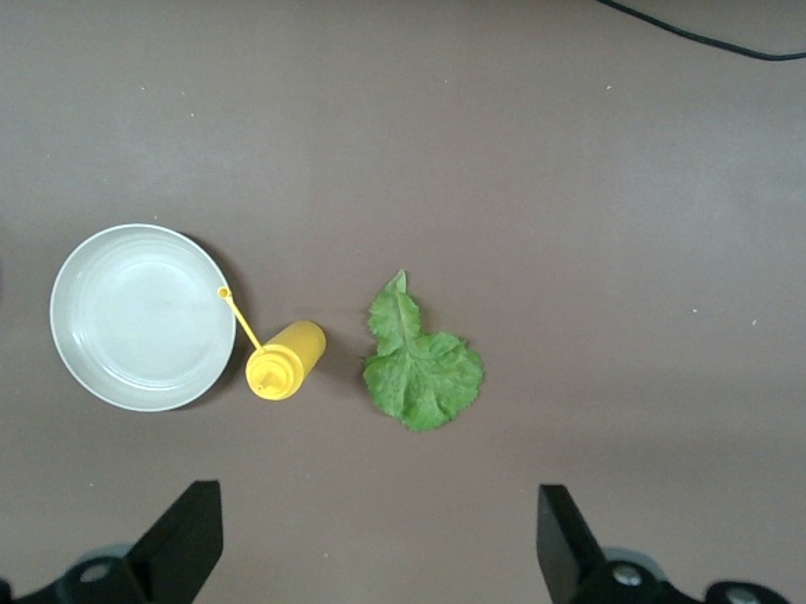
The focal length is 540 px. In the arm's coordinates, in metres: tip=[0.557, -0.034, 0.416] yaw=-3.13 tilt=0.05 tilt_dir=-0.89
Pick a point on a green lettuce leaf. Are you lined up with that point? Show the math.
Green lettuce leaf: at (420, 368)
Going straight down, the gripper lands at: (419, 330)
Gap right in the image: about 0.001 m
Gap up in the image: about -0.041 m
Image right, in the arm's axes = (cos(yaw), sin(yaw)) = (cos(-3.13), sin(-3.13)) = (-1.000, -0.012)
Image up, in the arm's axes = (-sin(yaw), cos(yaw)) = (0.012, -1.000)
Move = gap right * image right + gap up * image up = 0.001 * (-1.000, -0.012) + (-0.041) * (0.012, -1.000) = (-0.001, 0.041) m
Target = tip + move = (0.557, -0.034) + (-0.001, 0.041) = (0.556, 0.007) m
Length of the move = sqrt((-0.001)^2 + 0.041^2) = 0.041 m
Lined up (within 0.02 m)? 0.041 >= 0.02, so no
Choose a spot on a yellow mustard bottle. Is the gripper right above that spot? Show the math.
Yellow mustard bottle: at (285, 361)
Going straight down, the gripper lands at: (419, 330)
Gap right in the image: about -0.104 m
Gap up in the image: about -0.008 m
Image right, in the arm's axes = (cos(yaw), sin(yaw)) = (cos(-3.13), sin(-3.13)) = (-1.000, -0.012)
Image up, in the arm's axes = (-sin(yaw), cos(yaw)) = (0.012, -1.000)
Move = gap right * image right + gap up * image up = -0.104 * (-1.000, -0.012) + (-0.008) * (0.012, -1.000) = (0.104, 0.009) m
Target = tip + move = (0.557, -0.034) + (0.104, 0.009) = (0.661, -0.025) m
Length of the move = sqrt(0.104^2 + 0.009^2) = 0.104 m
Lined up (within 0.02 m)? 0.104 >= 0.02, so no
